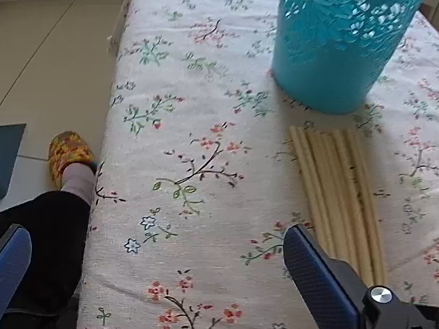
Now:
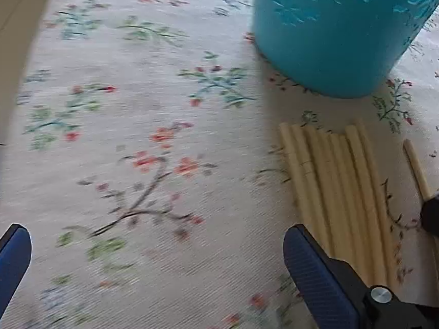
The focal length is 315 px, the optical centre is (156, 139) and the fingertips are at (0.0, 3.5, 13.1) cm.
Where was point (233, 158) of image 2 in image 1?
[261, 145]
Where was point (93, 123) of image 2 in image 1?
[171, 118]
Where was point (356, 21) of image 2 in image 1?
[337, 63]
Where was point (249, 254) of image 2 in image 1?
[272, 198]
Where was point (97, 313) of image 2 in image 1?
[178, 231]
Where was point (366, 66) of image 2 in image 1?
[346, 92]
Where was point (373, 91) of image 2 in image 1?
[353, 111]
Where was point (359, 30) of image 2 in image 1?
[339, 68]
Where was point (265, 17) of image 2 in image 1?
[282, 59]
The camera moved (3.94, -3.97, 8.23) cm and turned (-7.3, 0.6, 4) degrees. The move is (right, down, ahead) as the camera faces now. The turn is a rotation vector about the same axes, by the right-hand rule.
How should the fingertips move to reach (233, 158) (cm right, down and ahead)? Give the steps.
In image 1: (261, 145)
Lens distortion: small
Without the rotation = (261, 145) rotated by (7.3, -0.6, -4) degrees = (257, 98)
Parallax in y = 98 - 158 = -60 px
Pixels from centre = 98 - 139 = -41 px
Depth = (focal length × move down - pixels from centre × move ahead) / parallax = (315 × (-3.97) - (-41) × 8.23) / (-60) = (-1250.55 - (-337.43)) / (-60) = -913.12 / (-60) = 15.2 cm
Right of the camera = (x - centre x) × depth / focal length = (233 - 156) × 15.2 / 315 = 3.7 cm
Down from the camera = (y - centre y) × depth / focal length = (158 - 139) × 15.2 / 315 = 0.9 cm
From the fingertips = (right, down, depth) - fingertips = (3.7, 0.9, 15.2) - (0.0, 3.5, 13.1) = (3.7, -2.6, 2.1) cm
Between the fingers? no
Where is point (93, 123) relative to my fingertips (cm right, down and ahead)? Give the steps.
In image 1: (171, 118)
Lens distortion: small
Without the rotation = (171, 118) rotated by (7.3, -0.6, -4) degrees = (165, 76)
Parallax in x = 165 - 93 = 72 px
Pixels from centre = 165 - 156 = 9 px
Depth = (focal length × move right - pixels from centre × move ahead) / parallax = (315 × 3.94 - 9 × 8.23) / 72 = (1241.1 - 74.07) / 72 = 1167.03 / 72 = 16.2 cm
Right of the camera = (x - centre x) × depth / focal length = (93 - 156) × 16.2 / 315 = -3.2 cm
Down from the camera = (y - centre y) × depth / focal length = (123 - 139) × 16.2 / 315 = -0.8 cm
From the fingertips = (right, down, depth) - fingertips = (-3.2, -0.8, 16.2) - (0.0, 3.5, 13.1) = (-3.2, -4.3, 3.1) cm
Between the fingers? no
